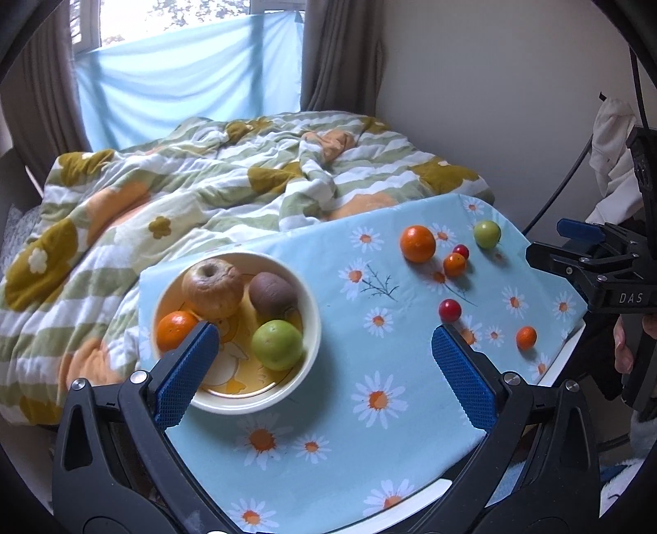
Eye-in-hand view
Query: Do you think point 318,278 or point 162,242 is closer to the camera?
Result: Point 318,278
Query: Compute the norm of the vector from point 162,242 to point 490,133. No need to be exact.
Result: About 48 inches
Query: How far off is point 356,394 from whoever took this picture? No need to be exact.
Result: About 10 inches
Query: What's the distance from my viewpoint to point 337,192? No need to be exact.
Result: About 31 inches
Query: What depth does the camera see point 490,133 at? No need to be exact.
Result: About 32 inches
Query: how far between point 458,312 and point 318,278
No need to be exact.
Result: About 8 inches
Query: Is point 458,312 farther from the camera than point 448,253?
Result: No
